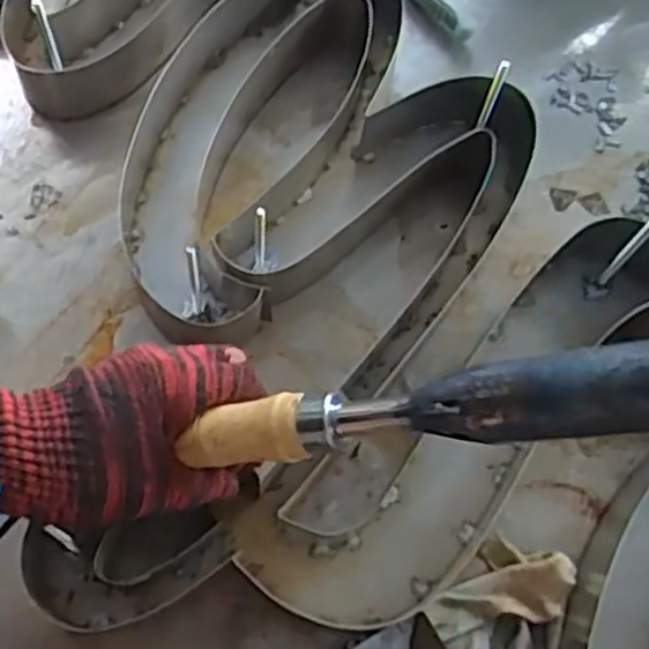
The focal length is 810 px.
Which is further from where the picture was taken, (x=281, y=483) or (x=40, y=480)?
(x=281, y=483)

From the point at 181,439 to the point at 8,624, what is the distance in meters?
0.17

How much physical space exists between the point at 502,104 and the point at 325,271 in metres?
0.17

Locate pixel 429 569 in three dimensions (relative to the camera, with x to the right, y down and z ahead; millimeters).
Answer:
(57, 137, 474)

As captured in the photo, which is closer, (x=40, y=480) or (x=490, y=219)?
(x=40, y=480)

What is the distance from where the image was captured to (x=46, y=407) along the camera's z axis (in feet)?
1.22

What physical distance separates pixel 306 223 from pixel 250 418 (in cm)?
22.5

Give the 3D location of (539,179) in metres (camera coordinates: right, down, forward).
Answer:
(0.149, -0.103, 0.590)

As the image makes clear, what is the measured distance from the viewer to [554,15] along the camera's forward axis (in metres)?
0.66

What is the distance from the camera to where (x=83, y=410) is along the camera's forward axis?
0.37 metres

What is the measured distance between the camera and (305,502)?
0.49 meters

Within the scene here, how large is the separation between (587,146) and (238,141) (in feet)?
0.82

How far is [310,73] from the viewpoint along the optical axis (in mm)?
602

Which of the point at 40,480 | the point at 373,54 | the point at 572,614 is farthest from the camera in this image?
the point at 373,54

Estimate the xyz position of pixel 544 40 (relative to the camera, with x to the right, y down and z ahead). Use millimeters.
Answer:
(168, -221, 648)

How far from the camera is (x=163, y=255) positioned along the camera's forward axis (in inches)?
21.57

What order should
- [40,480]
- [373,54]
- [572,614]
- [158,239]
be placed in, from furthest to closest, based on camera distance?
[373,54] > [158,239] > [572,614] > [40,480]

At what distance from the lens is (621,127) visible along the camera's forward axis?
0.61 m

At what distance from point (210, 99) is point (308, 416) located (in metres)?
0.32

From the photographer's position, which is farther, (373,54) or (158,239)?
(373,54)

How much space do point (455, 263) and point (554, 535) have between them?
0.18 meters

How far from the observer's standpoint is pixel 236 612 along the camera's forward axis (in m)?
0.46

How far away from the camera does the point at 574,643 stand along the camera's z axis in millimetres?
464
